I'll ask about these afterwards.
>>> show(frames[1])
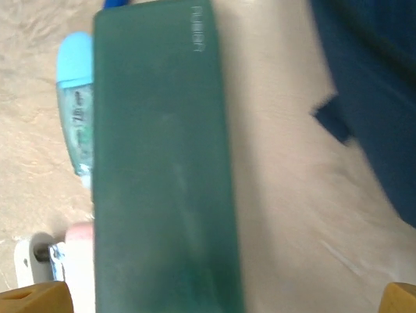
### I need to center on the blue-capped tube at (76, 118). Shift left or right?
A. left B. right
A.

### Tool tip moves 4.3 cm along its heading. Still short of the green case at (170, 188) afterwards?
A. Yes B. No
A.

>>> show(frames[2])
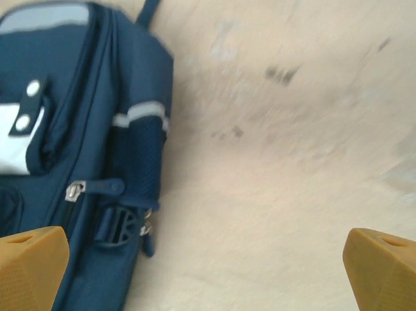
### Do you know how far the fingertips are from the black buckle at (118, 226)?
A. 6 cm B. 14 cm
B.

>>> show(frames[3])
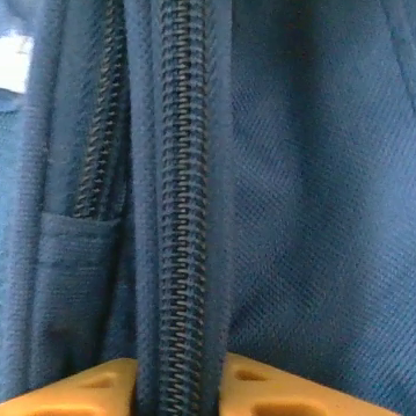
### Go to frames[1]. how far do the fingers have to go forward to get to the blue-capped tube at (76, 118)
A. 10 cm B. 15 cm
A.

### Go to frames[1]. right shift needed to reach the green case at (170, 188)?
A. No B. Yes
A.

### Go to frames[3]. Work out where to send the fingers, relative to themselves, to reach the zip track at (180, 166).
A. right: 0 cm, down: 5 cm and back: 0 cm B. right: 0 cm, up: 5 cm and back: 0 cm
B.

